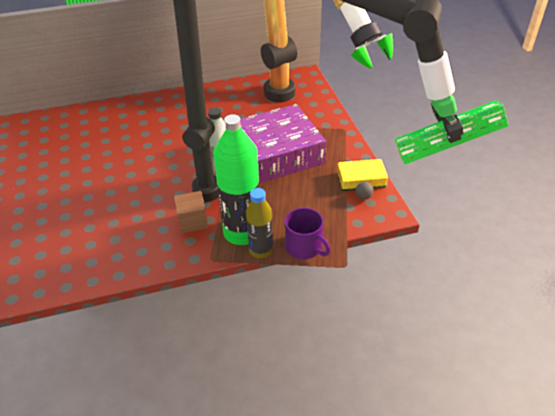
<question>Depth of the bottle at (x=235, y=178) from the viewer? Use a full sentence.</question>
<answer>The bottle at (x=235, y=178) has a depth from the camera of 1.13 meters.</answer>
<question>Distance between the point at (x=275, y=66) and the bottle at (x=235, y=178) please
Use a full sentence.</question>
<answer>The distance of the point at (x=275, y=66) from the bottle at (x=235, y=178) is about 0.57 meters.</answer>
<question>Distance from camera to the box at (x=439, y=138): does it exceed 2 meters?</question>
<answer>Nope</answer>
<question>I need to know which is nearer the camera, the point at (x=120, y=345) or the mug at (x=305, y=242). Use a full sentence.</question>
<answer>Out of the point at (x=120, y=345) and the mug at (x=305, y=242), closest to the camera is the mug at (x=305, y=242).</answer>
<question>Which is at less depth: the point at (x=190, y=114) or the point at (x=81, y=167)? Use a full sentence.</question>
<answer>Between the point at (x=190, y=114) and the point at (x=81, y=167), the one that comes first in depth is the point at (x=190, y=114).</answer>
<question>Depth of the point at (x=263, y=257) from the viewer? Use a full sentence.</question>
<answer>Along the camera's viewing axis, the point at (x=263, y=257) is 1.23 meters out.</answer>
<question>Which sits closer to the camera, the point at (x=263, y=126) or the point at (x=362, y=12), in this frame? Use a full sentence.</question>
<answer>Comparing the point at (x=263, y=126) with the point at (x=362, y=12), the nearer to the camera is the point at (x=362, y=12).</answer>
